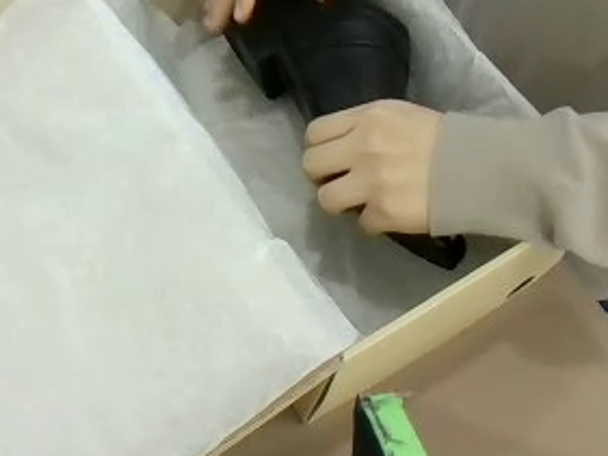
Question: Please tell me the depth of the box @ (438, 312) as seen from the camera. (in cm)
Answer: approx. 41 cm

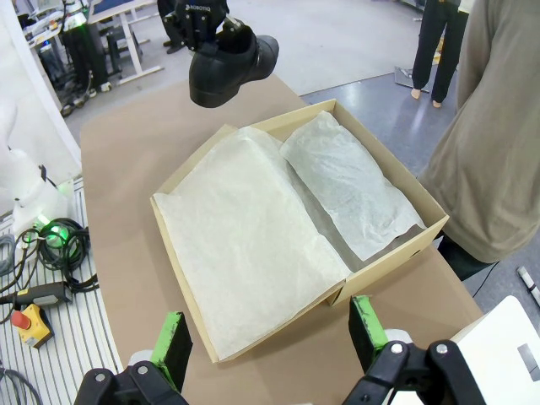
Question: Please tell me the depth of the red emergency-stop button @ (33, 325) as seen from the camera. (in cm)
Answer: approx. 51 cm

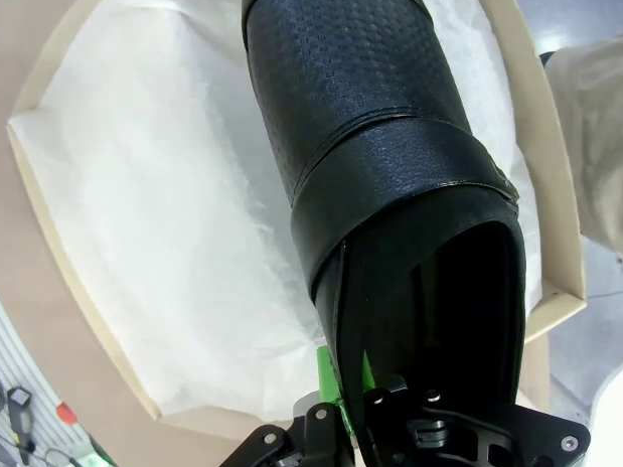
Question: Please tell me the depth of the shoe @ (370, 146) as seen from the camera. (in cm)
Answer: approx. 10 cm

